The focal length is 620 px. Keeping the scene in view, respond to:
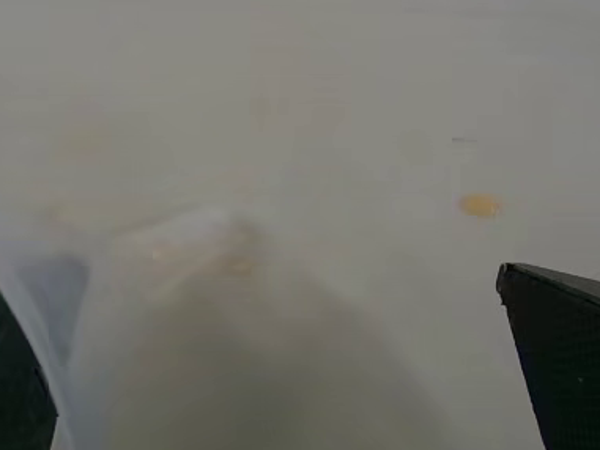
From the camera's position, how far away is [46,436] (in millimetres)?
77

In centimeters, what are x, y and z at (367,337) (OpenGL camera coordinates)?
(1.4, -2.3, -12.8)

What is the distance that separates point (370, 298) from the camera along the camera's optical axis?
135 millimetres

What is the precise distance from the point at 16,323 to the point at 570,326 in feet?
0.230

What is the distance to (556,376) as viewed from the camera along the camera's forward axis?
87 mm

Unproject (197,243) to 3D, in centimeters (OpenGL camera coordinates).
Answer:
(-2.4, -0.4, -14.5)

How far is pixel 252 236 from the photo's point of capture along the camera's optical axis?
14.8 centimetres

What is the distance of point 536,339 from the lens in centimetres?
9.4

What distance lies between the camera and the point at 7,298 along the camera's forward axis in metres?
0.070

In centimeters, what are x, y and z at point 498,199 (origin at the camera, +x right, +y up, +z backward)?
(5.0, 0.6, -16.1)

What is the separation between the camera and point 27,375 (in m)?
0.072

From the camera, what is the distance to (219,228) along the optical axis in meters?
0.148

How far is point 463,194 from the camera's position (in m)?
0.162
